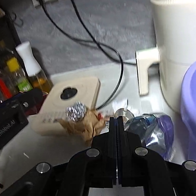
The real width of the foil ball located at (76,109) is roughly 2.0in.
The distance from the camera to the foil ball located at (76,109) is 13.6in.
